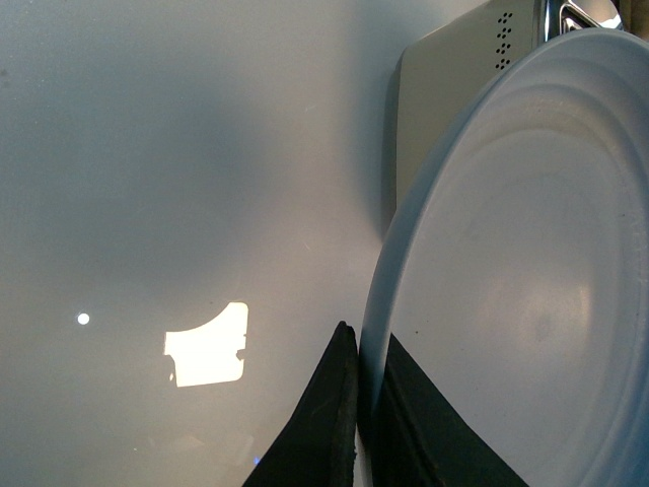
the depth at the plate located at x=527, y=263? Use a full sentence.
The distance from the camera to the plate located at x=527, y=263 is 0.15 m.

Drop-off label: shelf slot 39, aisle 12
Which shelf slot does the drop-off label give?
Slot 39

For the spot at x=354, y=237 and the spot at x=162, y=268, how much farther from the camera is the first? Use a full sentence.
The distance from the camera to the spot at x=354, y=237 exceeds that to the spot at x=162, y=268 by 0.10 m.

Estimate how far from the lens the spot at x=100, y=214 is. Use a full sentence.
The spot at x=100, y=214 has a depth from the camera of 0.30 m.

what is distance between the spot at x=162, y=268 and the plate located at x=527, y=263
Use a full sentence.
Between the spot at x=162, y=268 and the plate located at x=527, y=263, the distance is 0.27 m.

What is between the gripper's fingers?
The rim of a white plate or dish

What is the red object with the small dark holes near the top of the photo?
The object with the small dark holes is pale beige or off-white, not red.

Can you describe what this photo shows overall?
A white, round plate or shallow dish fills the right side of the view, with its rim at the tips of dark gripper fingers. It is above a smooth, greyish surface that shows bright reflections of light. Near the top right, there is a pale object with small dark holes and a shiny metallic part beside it.

